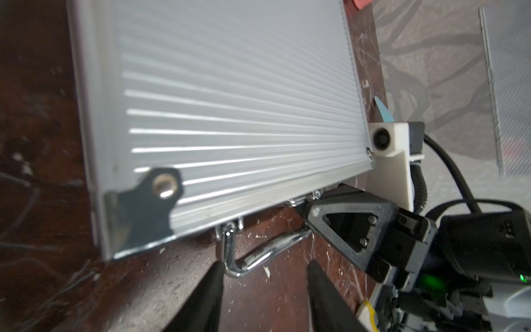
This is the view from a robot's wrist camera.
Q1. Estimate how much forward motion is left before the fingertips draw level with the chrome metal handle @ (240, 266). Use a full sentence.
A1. The fingertips would draw level with the chrome metal handle @ (240, 266) after a forward move of 3.7 cm.

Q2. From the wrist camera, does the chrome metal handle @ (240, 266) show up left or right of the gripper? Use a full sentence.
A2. In this image, the chrome metal handle @ (240, 266) sits on the gripper's left.

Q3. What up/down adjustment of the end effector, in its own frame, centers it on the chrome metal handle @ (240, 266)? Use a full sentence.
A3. The up/down offset of the chrome metal handle @ (240, 266) from the tool axis, in the tool frame, is 4.8 cm down.

